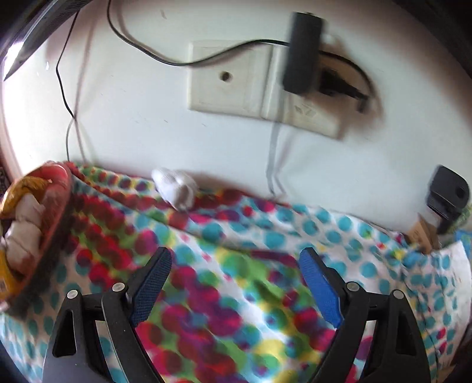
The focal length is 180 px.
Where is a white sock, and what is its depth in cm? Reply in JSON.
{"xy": [176, 187], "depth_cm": 19.9}
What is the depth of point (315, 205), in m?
0.25
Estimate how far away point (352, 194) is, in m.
0.23
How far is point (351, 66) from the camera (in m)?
0.12
